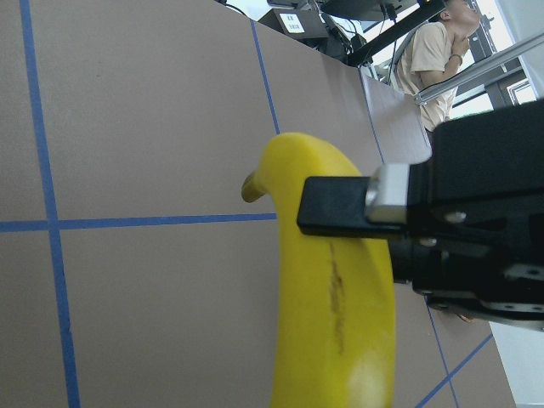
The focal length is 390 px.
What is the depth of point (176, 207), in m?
0.503
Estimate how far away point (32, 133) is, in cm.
40.2
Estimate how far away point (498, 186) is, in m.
0.101
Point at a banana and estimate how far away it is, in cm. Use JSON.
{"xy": [335, 343], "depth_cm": 13.6}
